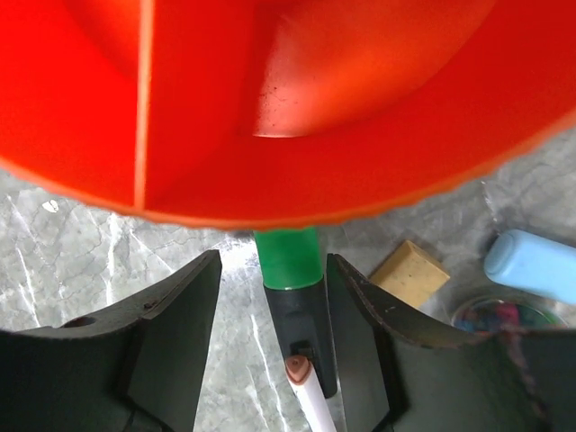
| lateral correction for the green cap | right 0.7 cm |
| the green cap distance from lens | 14.6 cm |
